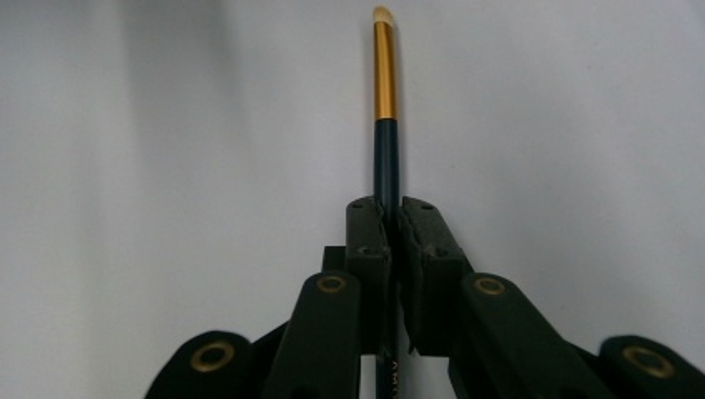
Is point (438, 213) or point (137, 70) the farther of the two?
point (137, 70)

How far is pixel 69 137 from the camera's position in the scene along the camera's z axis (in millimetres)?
128

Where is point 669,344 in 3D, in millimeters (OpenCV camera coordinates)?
(90, 41, 101)

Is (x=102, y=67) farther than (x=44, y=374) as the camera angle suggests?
Yes

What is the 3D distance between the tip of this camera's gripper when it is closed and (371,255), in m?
0.040

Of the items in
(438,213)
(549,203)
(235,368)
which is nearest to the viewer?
(235,368)

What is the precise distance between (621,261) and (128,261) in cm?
15.3

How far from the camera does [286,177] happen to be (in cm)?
12.0

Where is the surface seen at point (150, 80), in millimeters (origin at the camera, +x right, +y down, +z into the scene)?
(-74, -44, 132)

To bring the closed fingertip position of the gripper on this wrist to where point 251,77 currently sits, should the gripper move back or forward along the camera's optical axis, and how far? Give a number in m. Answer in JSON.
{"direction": "forward", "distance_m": 0.018}

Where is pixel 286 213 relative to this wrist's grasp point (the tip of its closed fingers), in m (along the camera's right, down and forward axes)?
(-0.030, -0.004, 0.005)

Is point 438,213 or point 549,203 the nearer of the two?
point 438,213

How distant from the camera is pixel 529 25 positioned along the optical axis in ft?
0.424

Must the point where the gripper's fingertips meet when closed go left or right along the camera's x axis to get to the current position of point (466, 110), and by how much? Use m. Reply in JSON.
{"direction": "right", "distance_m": 0.030}

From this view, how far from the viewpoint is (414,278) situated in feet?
0.250

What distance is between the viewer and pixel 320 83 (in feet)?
0.419

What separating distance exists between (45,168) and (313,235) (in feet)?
0.323

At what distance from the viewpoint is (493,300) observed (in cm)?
6.3

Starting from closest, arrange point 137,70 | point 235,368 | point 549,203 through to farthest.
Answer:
1. point 235,368
2. point 549,203
3. point 137,70

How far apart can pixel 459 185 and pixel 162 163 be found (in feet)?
0.330

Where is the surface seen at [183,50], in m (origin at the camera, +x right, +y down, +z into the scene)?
(-0.063, -0.056, 0.134)

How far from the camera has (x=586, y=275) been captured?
4.21 inches

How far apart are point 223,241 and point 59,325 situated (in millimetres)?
57

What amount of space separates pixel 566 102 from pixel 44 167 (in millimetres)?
182

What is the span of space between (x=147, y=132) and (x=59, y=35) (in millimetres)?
58

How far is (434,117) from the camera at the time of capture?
122 mm

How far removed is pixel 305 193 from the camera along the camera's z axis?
0.118 meters
